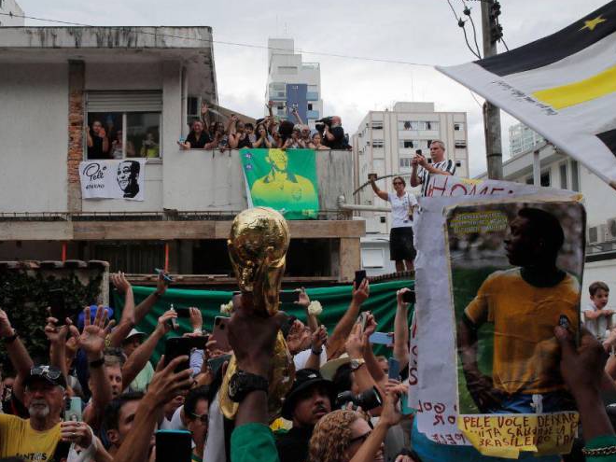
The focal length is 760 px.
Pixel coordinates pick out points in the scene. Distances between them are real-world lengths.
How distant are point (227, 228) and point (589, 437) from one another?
42.2 ft

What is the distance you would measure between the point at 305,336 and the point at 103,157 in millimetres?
10869

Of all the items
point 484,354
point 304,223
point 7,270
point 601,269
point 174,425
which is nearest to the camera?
point 484,354

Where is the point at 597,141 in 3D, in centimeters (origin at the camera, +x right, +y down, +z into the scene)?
(103, -32, 274)

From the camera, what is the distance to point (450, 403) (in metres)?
2.06

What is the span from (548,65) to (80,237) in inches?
509

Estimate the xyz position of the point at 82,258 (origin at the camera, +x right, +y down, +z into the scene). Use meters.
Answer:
(-4.69, 0.56, 15.57)

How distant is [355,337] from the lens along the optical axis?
5.24 m

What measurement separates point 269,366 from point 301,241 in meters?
14.6

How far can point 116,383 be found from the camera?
4989 mm

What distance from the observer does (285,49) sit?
7569 centimetres

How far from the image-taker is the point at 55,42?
50.9 feet

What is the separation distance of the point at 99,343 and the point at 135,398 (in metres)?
0.54

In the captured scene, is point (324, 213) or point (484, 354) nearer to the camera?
point (484, 354)

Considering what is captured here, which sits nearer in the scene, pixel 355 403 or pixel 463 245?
pixel 463 245

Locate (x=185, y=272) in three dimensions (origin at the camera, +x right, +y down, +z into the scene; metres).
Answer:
(-2.57, 0.86, 15.74)

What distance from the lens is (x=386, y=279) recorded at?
1092cm

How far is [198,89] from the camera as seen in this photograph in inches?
716

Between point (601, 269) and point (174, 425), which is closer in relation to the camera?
point (174, 425)

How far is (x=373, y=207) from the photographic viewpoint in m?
14.3

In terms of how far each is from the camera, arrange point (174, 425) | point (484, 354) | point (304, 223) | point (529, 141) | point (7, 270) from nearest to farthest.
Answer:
point (484, 354), point (174, 425), point (7, 270), point (304, 223), point (529, 141)

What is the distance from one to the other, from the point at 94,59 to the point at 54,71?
3.18 ft

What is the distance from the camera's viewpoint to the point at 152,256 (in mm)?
15407
